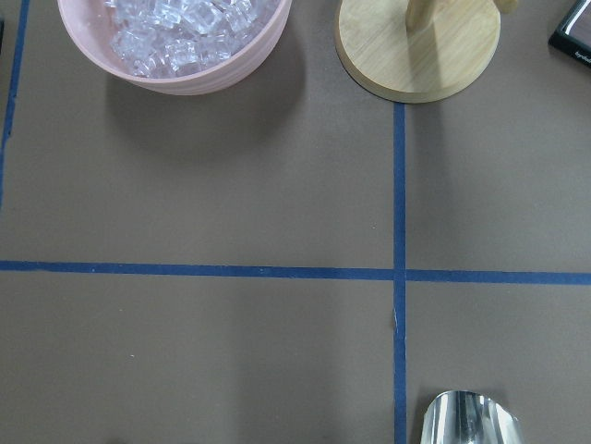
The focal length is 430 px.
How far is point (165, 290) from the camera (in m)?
0.399
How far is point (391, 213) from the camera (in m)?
0.383
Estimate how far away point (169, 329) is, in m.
0.394
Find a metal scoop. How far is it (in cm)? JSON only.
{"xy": [460, 416], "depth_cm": 34.1}
